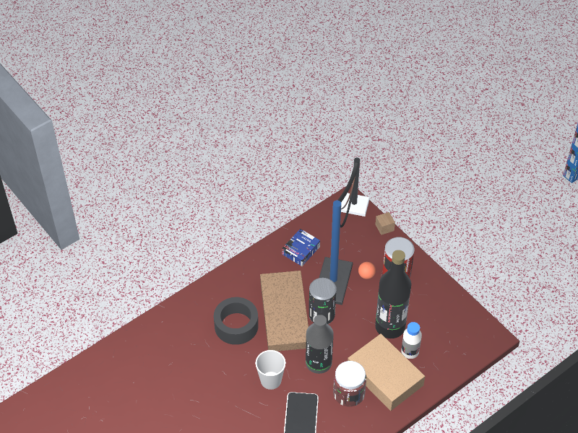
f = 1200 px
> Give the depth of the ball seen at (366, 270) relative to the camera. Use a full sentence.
The camera depth at the ball seen at (366, 270) is 3.06 metres.
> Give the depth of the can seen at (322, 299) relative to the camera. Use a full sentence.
The camera depth at the can seen at (322, 299) is 2.91 metres.
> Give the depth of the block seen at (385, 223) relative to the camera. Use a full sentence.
The camera depth at the block seen at (385, 223) is 3.16 metres.
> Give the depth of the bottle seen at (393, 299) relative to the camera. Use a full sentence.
The camera depth at the bottle seen at (393, 299) is 2.85 metres.
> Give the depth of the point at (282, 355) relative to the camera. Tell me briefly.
The camera depth at the point at (282, 355) is 2.86 metres.
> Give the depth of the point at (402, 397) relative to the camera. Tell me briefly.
The camera depth at the point at (402, 397) is 2.85 metres.
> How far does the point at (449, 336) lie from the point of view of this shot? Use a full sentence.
The point at (449, 336) appears at a camera distance of 2.99 metres.
